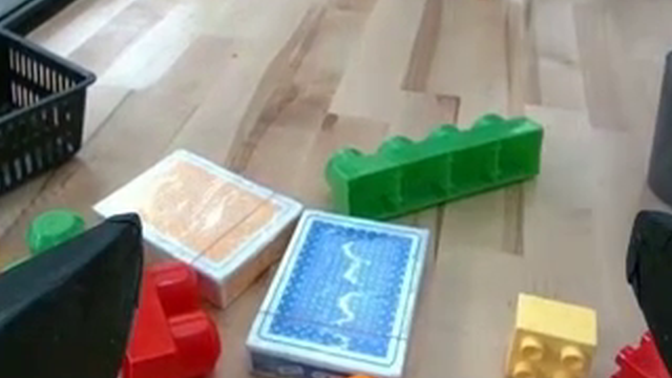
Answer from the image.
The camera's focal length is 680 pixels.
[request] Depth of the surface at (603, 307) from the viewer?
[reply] 32.9 cm
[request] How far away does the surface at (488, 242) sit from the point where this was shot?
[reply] 36.3 cm
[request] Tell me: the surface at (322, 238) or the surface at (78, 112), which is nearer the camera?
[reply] the surface at (322, 238)
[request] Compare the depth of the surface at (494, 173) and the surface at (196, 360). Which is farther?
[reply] the surface at (494, 173)
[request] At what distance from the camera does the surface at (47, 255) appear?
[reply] 9.1 cm
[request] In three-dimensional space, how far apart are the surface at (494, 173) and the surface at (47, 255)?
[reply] 32.5 cm
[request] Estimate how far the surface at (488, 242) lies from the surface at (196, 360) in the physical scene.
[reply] 16.4 cm
